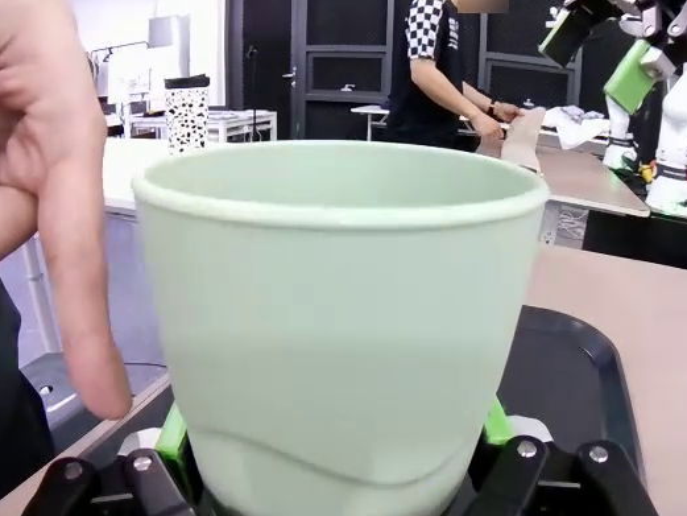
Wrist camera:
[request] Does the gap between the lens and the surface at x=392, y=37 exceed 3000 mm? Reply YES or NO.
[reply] YES
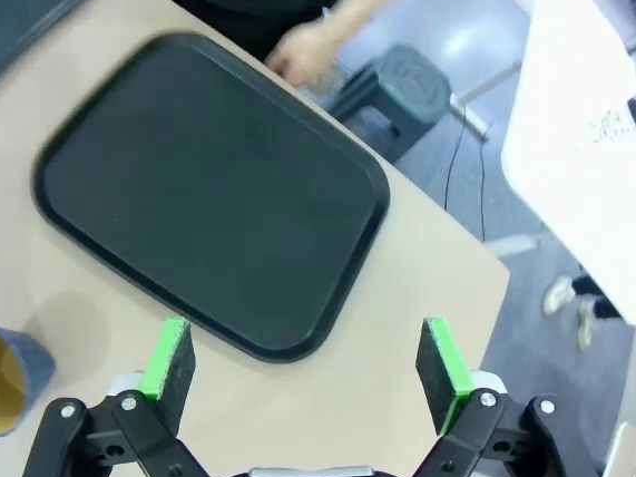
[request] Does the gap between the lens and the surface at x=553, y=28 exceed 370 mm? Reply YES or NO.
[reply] YES
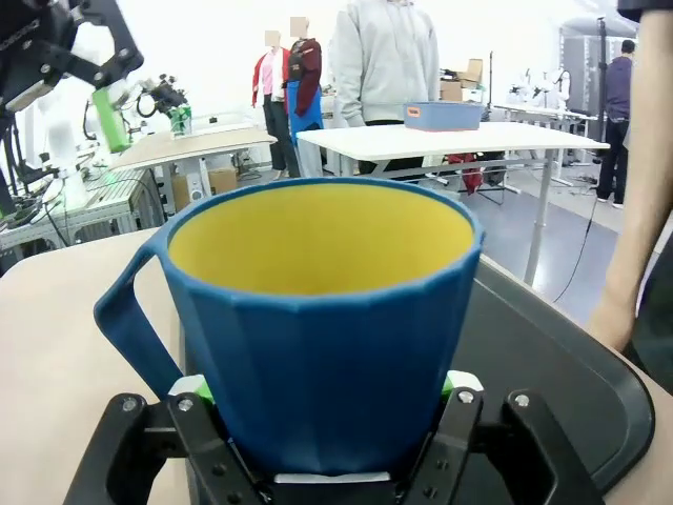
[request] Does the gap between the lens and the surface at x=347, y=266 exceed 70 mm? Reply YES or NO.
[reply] YES
